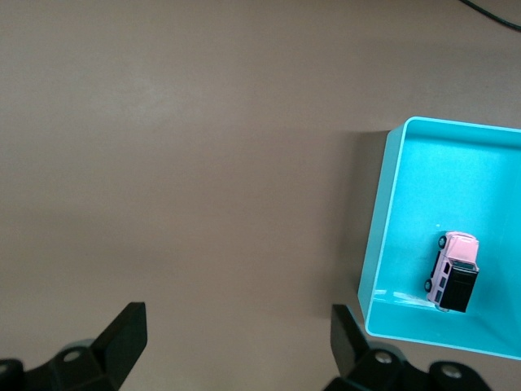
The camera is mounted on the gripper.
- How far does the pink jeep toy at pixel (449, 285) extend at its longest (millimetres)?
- Around 132 millimetres, longest side.
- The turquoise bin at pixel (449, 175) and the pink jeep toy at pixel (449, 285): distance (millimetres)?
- Looks like 179 millimetres.
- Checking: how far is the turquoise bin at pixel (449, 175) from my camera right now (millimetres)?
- 522 millimetres from the camera.
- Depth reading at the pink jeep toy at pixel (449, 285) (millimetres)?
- 500 millimetres, roughly.
